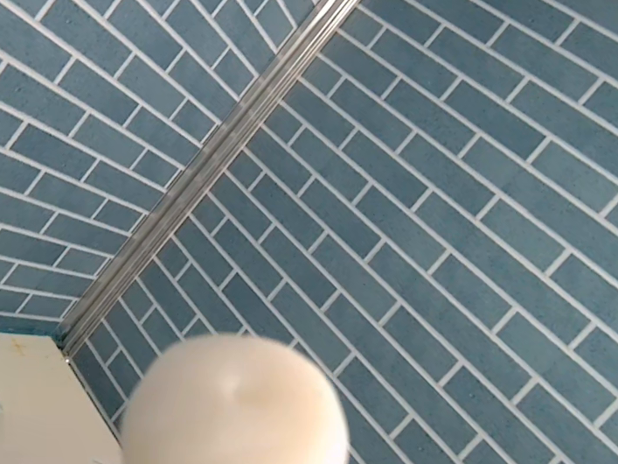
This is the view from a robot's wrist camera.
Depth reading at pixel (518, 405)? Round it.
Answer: Around 27 inches
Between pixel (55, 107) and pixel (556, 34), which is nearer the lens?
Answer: Pixel (55, 107)
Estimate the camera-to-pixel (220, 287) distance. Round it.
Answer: Around 32 inches
